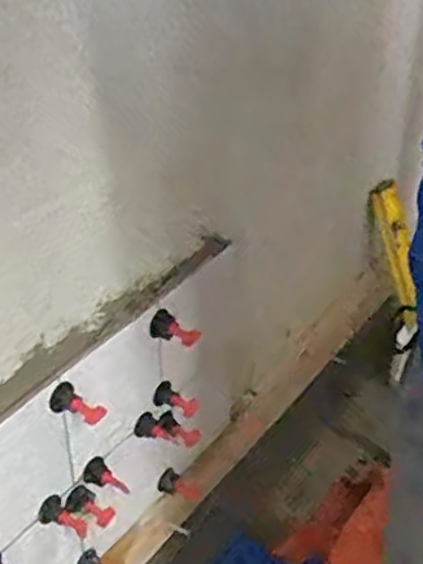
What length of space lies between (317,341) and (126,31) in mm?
766

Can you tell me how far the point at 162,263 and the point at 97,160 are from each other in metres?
0.18

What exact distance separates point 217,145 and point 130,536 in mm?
496

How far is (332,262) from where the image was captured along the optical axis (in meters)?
1.32

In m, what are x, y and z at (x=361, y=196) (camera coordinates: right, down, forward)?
(0.250, -0.142, 1.331)

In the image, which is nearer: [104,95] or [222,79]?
[104,95]

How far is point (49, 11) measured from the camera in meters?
0.61

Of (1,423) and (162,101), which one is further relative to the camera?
(162,101)

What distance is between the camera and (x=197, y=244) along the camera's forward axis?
907 millimetres

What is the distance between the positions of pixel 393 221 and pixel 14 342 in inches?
34.44

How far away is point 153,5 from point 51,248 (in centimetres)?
24.2

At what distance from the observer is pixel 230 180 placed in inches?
37.29

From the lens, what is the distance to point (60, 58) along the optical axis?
637mm

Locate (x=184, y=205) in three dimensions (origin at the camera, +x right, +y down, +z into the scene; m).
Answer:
(-0.030, -0.084, 0.872)

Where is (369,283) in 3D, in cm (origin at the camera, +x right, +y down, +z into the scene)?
(28.5, 0.3, 143.3)

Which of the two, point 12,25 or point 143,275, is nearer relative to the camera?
point 12,25

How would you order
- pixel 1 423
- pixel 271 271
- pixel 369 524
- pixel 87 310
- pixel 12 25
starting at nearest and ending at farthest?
pixel 12 25, pixel 1 423, pixel 87 310, pixel 271 271, pixel 369 524

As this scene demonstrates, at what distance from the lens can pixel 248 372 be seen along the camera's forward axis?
1.15 m

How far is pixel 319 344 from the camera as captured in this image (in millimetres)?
1363

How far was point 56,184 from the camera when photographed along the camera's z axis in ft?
2.25

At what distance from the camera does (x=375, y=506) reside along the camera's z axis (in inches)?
54.48

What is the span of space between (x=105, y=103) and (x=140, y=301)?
223 mm

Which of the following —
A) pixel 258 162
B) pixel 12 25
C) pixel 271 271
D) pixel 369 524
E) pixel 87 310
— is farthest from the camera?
pixel 369 524
